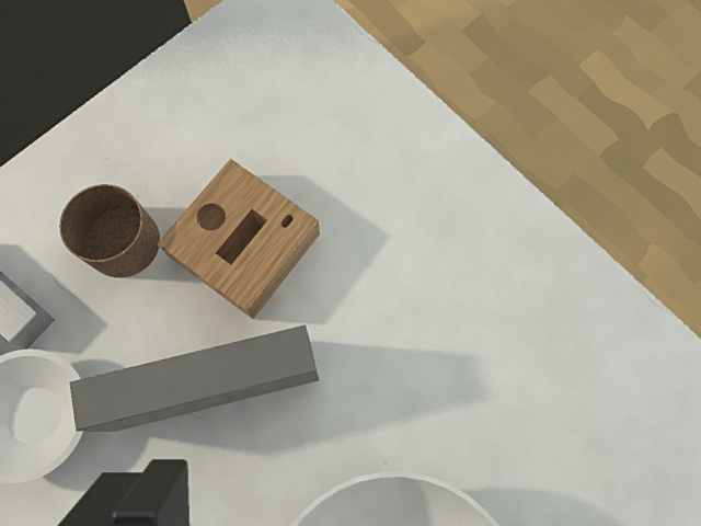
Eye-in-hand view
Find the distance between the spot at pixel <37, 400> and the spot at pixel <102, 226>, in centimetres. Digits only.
13
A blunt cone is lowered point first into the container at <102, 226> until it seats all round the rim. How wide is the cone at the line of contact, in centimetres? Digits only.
5
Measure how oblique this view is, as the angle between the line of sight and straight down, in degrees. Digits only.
15
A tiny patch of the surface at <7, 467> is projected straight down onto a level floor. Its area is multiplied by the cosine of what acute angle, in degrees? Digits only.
44
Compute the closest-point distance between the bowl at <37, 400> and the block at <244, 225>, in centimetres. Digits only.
10
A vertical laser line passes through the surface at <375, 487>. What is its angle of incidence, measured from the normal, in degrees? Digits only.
64
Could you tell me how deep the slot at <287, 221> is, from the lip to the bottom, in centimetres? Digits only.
1
